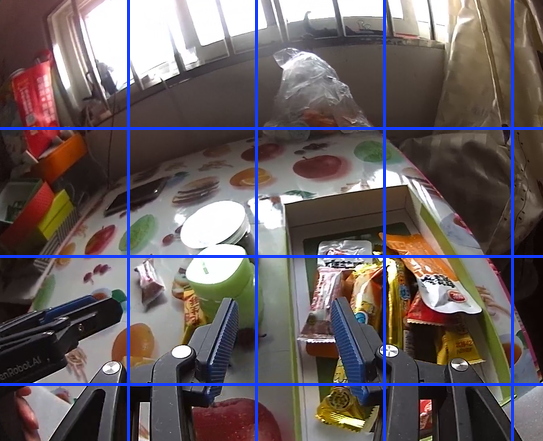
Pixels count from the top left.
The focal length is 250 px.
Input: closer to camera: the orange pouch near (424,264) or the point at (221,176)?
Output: The orange pouch near (424,264) is closer.
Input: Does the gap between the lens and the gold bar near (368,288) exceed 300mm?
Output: No
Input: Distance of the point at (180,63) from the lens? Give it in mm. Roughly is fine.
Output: Approximately 528mm.
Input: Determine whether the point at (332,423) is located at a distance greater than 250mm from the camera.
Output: No
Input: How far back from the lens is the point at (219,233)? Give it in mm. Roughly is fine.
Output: The point at (219,233) sits about 222mm away.
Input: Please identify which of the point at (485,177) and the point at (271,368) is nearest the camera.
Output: Should be the point at (271,368).
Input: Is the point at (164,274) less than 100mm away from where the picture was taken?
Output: No
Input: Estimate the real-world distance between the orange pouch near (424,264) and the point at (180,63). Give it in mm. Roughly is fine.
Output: Approximately 685mm.
